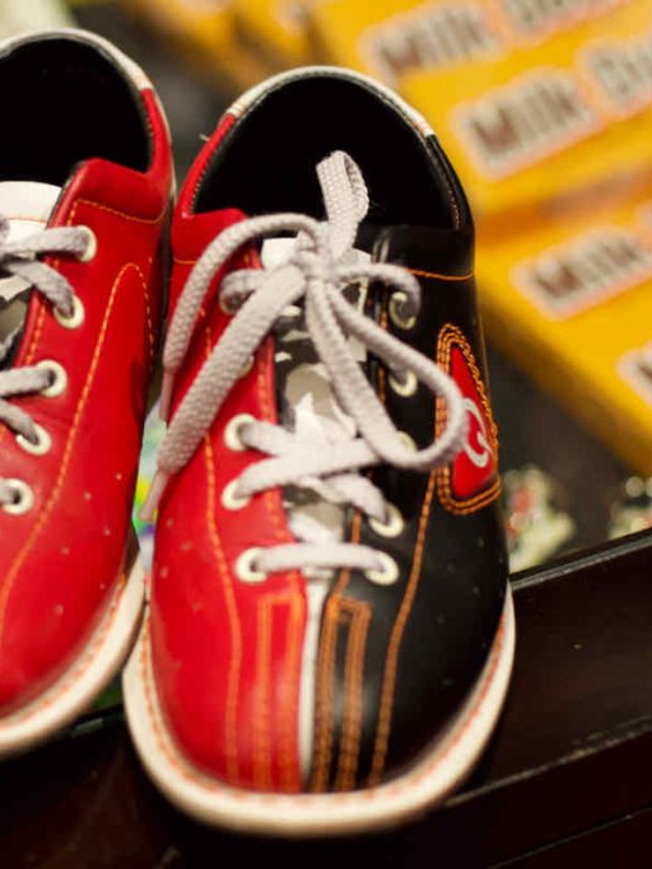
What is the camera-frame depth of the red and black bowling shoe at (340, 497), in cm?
81.4
